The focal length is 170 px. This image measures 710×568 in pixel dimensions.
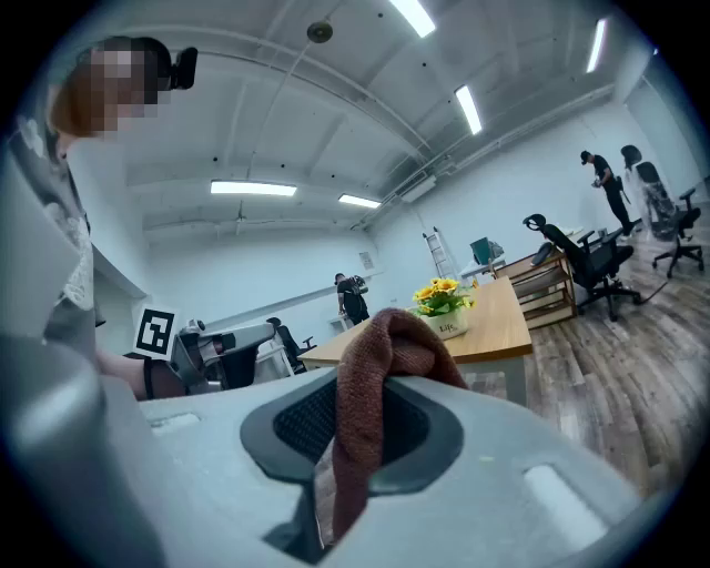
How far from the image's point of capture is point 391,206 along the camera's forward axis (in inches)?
187.83

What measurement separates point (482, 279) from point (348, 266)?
11.022 feet

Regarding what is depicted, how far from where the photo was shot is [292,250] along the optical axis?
3.58 metres

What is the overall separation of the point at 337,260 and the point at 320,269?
0.62 meters

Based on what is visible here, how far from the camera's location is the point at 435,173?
3315mm

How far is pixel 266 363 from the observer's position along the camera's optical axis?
2.44 m

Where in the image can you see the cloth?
[378,388]

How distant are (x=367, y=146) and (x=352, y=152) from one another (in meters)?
0.32

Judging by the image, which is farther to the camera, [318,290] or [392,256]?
[392,256]

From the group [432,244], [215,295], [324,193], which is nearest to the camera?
[215,295]

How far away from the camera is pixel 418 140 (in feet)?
9.31

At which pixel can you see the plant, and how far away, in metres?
(444, 304), 0.466 metres

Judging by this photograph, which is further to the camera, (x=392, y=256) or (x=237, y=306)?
(x=392, y=256)

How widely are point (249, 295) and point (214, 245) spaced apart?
3.797 ft

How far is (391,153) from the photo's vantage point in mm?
3019

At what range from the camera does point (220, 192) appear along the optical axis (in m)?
1.65

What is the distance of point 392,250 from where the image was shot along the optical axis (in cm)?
515.4

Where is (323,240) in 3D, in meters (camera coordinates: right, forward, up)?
(-0.867, 4.222, 1.116)

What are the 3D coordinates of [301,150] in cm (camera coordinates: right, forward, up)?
(-89.6, 220.9, 214.1)
